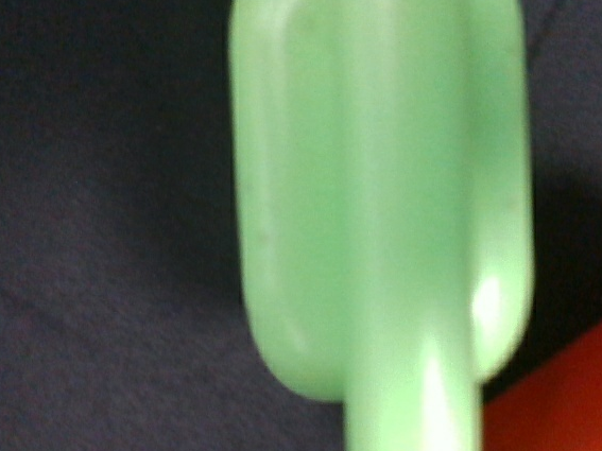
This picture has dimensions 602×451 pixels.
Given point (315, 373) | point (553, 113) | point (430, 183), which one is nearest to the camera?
point (430, 183)

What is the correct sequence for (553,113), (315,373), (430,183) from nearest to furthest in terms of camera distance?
(430,183)
(315,373)
(553,113)

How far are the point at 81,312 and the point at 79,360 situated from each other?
0.051ft

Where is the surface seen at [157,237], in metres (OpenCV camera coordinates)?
(-0.046, 0.004, 0.210)

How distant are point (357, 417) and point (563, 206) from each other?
13.6cm

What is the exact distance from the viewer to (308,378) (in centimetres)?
12.6

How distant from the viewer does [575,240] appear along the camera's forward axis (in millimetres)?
203

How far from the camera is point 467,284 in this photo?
9.4 centimetres

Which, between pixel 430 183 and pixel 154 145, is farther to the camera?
pixel 154 145

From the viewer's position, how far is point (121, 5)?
20.8 centimetres

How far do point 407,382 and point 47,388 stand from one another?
0.159 m

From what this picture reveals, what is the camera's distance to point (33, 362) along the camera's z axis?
212mm

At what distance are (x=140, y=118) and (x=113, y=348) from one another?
7.5 cm

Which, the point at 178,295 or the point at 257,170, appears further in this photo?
the point at 178,295

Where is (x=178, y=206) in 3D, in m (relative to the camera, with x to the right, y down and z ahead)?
(-0.039, -0.006, 0.209)

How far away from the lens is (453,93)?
0.092 meters

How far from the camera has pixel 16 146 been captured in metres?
0.211

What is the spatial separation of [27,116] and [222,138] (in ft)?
0.206

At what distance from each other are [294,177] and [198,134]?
0.095 meters

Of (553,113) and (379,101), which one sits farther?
(553,113)

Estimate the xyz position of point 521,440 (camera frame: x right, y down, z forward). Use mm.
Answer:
(59, 57, 172)

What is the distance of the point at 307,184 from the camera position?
0.121 metres

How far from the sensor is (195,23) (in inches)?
8.16
